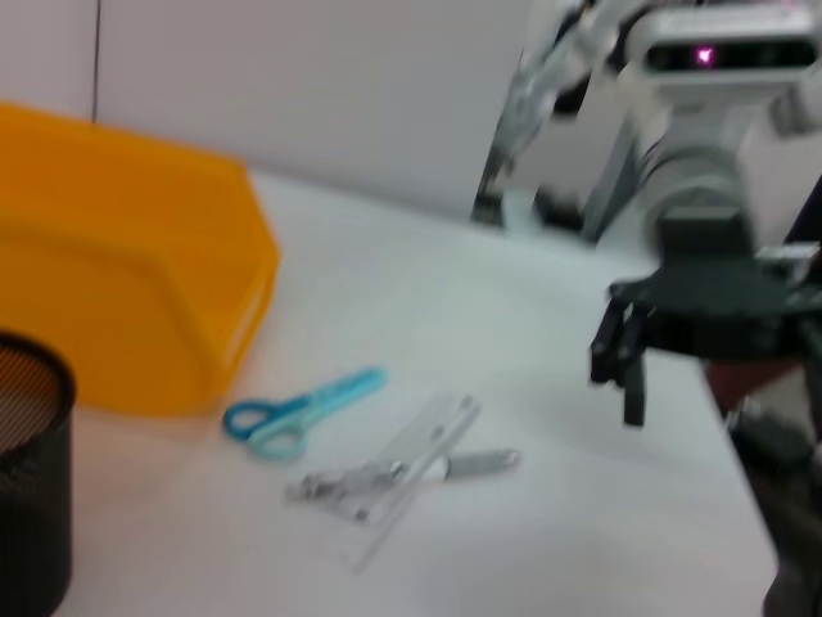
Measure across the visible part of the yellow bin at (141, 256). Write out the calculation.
Real size ~ 16.0 cm
Edges: (90, 404), (150, 138)
Apparent size = sqrt((150 - 90)**2 + (404 - 138)**2) = 273 px
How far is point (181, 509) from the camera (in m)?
0.39
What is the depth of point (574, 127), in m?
2.51
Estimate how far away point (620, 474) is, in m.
0.49
